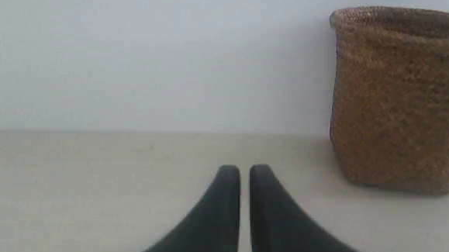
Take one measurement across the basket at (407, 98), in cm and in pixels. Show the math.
Actual span ≈ 29.6 cm
Edge pixels: (412, 8), (412, 192)
Apparent span = 192 - 8 = 184 px
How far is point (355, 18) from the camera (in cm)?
61.5
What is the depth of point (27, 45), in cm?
64.2
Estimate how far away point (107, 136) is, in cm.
68.2
